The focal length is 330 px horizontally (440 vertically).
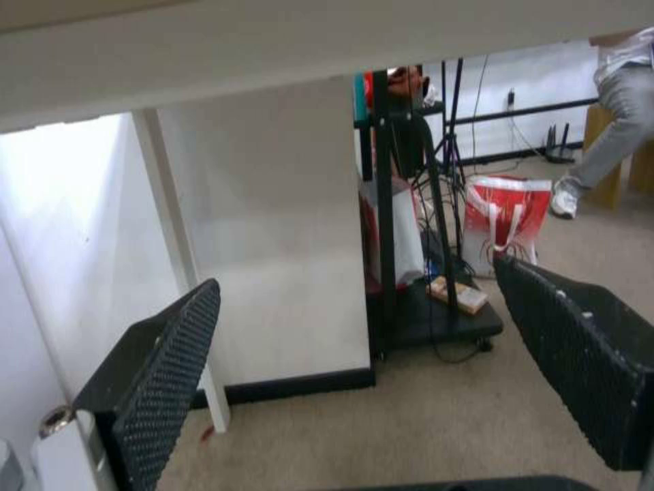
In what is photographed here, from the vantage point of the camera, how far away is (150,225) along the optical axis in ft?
2.79

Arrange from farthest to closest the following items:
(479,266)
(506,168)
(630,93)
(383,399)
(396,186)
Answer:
(506,168) > (630,93) > (479,266) > (396,186) > (383,399)

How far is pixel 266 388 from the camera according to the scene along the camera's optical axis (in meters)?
0.99

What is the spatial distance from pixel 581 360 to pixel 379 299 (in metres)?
1.14

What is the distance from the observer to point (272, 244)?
870mm

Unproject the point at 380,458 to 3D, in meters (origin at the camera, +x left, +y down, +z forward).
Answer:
(-0.124, 0.378, 0.811)

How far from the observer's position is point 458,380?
0.98m

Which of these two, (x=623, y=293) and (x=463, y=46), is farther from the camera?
(x=623, y=293)

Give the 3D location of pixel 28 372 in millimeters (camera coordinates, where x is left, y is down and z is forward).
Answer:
(778, 232, 847)

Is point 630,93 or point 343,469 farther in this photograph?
point 630,93

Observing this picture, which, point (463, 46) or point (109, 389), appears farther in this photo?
point (463, 46)

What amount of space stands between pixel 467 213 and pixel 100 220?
127.8cm

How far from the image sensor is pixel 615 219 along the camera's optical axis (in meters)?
1.73

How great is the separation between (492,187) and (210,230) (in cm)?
107.6

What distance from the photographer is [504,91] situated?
107.38 inches

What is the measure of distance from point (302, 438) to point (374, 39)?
830 millimetres

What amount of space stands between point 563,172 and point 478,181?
62.73 inches

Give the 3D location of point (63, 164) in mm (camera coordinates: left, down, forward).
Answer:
(651, -161, 798)

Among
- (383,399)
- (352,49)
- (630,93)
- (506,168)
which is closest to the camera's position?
(352,49)

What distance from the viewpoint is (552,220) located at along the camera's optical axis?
1809mm

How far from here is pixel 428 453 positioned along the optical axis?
0.81 meters

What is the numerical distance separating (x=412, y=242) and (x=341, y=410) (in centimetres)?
47.8

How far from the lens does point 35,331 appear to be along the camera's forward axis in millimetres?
879
